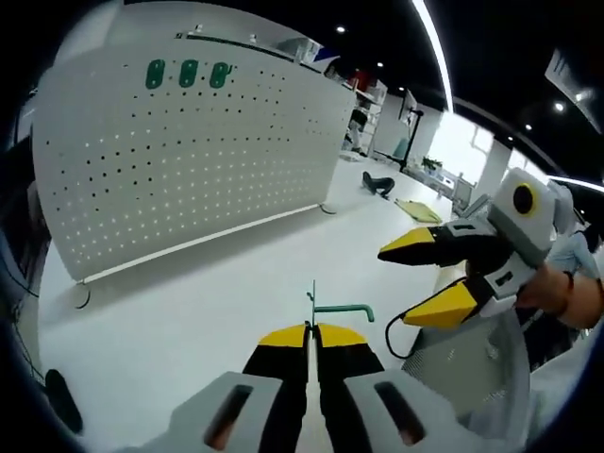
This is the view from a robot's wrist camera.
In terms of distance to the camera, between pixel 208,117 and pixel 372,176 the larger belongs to pixel 372,176.
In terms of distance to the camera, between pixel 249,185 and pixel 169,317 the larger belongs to pixel 249,185.
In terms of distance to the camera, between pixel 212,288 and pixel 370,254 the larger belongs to pixel 370,254.
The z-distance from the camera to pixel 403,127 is 453.2 centimeters.
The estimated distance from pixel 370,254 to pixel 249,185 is 32.7 centimeters.
